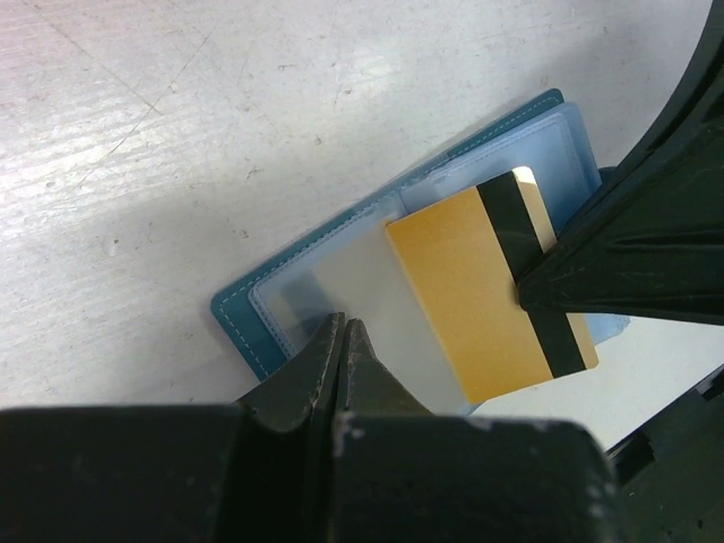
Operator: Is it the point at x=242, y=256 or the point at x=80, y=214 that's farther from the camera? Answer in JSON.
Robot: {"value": "point at x=242, y=256"}
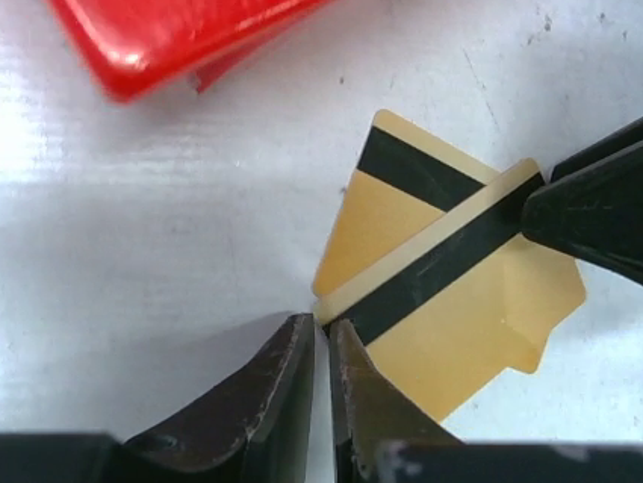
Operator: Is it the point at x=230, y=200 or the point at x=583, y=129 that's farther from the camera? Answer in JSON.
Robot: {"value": "point at x=583, y=129"}
